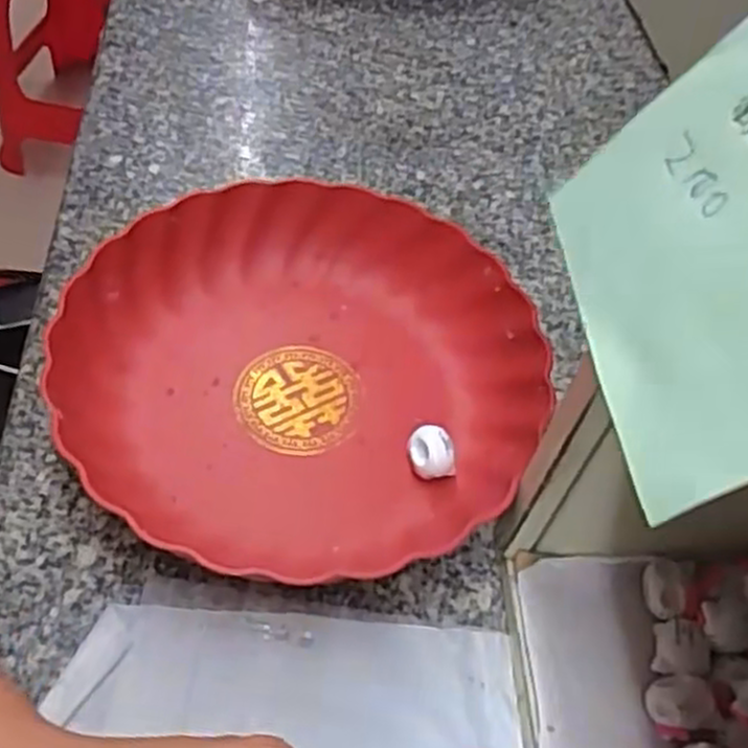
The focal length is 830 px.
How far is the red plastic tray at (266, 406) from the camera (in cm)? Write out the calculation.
Opposite edges: (38, 384), (552, 381)
Actual size ≈ 26.8 cm
Size in the image = √((552 − 38)² + (384 − 381)²) = 514 px
Distance from the camera = focal length × actual size ÷ size in the image = 830 × 26.8 ÷ 514 = 43.3 cm
